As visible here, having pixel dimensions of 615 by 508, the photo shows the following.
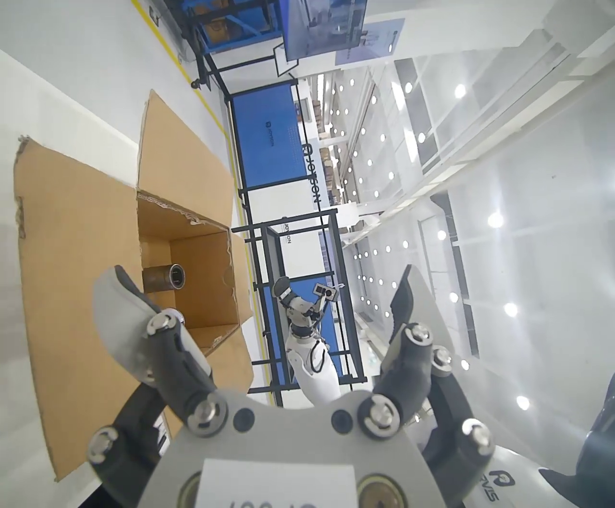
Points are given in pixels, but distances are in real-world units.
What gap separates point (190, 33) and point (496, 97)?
4223 millimetres

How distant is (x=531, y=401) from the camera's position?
10.995 feet

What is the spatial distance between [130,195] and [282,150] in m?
3.481

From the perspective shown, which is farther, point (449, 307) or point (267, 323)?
point (449, 307)

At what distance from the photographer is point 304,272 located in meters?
3.307

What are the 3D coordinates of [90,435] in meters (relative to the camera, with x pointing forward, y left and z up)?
(0.147, 0.144, -0.125)

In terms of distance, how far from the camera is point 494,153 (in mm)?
3593

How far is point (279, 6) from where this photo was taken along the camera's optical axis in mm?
1893

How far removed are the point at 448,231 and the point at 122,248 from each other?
537.8cm

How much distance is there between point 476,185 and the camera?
12.783ft

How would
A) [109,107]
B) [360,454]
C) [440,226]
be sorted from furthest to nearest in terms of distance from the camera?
[440,226] → [109,107] → [360,454]

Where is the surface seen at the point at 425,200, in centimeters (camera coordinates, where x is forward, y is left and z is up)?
(478.0, -277.7, 120.9)

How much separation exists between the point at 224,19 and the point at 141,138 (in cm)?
331.5

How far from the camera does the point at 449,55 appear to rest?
3451 mm

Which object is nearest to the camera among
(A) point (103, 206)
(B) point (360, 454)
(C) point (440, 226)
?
(B) point (360, 454)

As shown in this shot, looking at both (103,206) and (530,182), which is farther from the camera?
(530,182)

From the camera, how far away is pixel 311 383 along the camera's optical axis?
588 mm

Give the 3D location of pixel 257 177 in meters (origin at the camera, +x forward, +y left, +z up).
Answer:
(3.392, 0.535, 1.188)

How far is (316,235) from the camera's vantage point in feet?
10.812

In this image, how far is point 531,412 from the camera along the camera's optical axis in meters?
3.355

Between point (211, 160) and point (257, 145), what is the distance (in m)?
3.355

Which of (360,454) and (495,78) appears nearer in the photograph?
(360,454)

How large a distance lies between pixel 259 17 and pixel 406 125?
10.910ft
